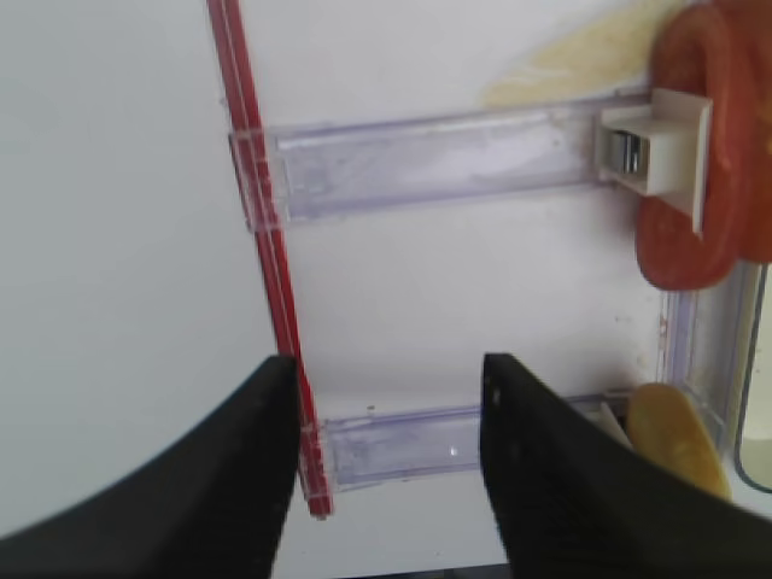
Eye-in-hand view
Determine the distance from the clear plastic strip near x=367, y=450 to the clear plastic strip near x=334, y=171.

13.4 centimetres

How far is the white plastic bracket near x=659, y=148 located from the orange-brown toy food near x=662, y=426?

9.8 centimetres

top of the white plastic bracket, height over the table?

4.8 centimetres

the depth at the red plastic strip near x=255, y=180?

22.4 centimetres

